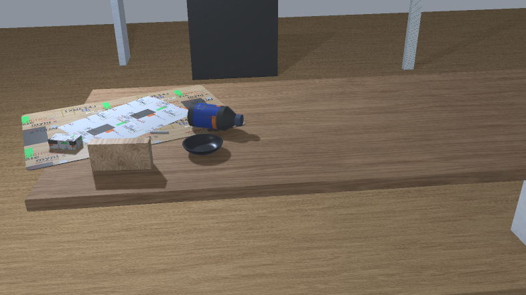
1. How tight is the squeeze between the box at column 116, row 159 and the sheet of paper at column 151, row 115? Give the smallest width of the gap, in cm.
Approximately 6.1 cm
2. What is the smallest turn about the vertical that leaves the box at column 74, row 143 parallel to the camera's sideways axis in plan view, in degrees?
Approximately 9 deg
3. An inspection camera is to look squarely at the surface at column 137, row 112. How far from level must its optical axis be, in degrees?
Approximately 90 deg
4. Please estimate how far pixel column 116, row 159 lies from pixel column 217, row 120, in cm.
Approximately 26.9 cm
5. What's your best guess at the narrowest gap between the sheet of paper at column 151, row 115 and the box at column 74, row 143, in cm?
Approximately 0.6 cm
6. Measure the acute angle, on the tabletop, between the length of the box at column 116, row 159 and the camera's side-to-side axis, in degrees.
Approximately 3 deg
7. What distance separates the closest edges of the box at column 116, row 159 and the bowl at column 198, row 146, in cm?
Approximately 7.3 cm
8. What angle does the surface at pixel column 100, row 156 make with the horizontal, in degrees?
Approximately 90 deg
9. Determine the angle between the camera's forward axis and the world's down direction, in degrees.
Approximately 63 deg
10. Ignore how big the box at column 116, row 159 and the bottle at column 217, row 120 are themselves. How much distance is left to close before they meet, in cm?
Approximately 17.8 cm
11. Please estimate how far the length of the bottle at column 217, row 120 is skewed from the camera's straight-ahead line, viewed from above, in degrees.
Approximately 72 deg
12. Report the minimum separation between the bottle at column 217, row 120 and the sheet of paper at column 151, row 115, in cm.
Approximately 4.9 cm
